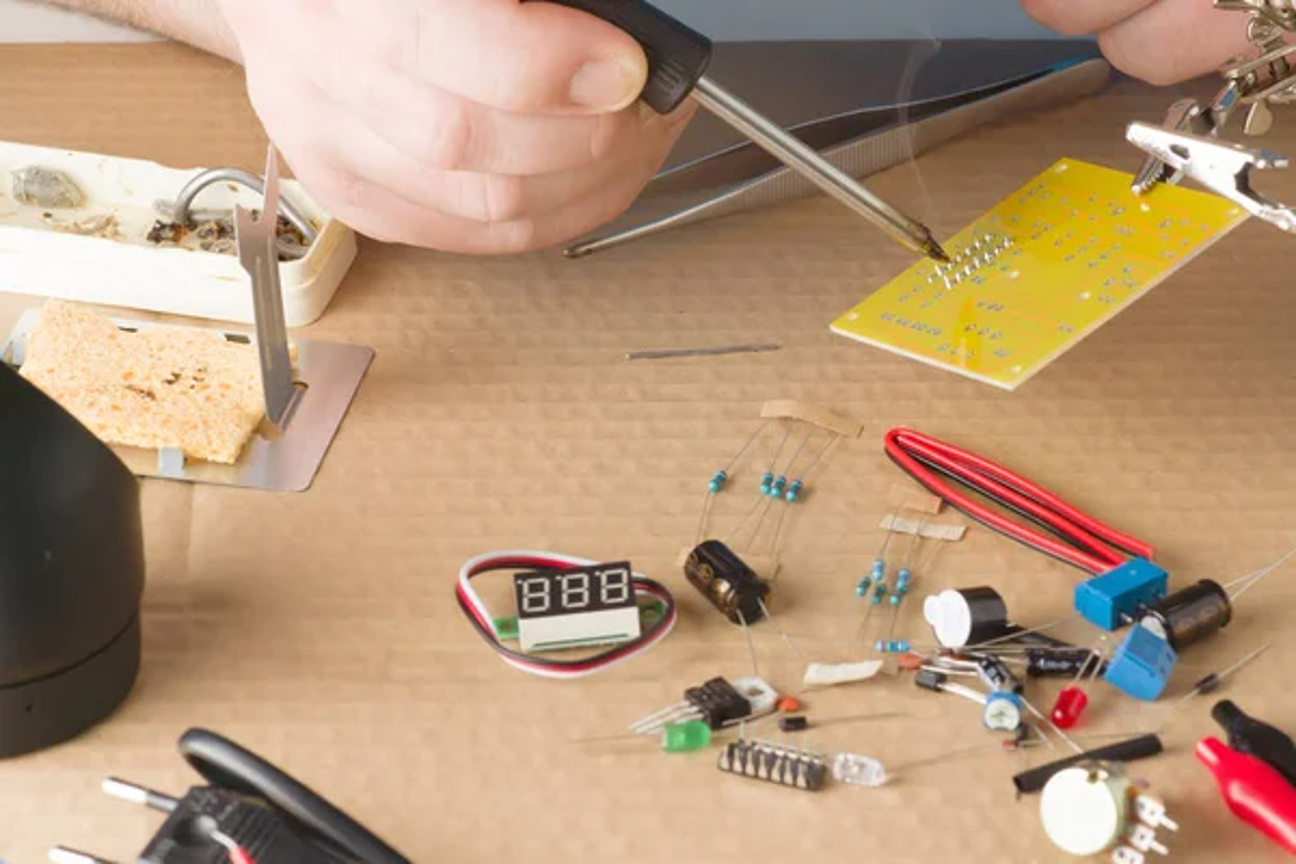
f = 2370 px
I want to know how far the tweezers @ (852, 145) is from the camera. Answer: approximately 0.506 m
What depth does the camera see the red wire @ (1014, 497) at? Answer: approximately 0.430 m
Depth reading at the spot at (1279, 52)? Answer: approximately 0.409 m
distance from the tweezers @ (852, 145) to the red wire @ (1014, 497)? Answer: approximately 0.108 m
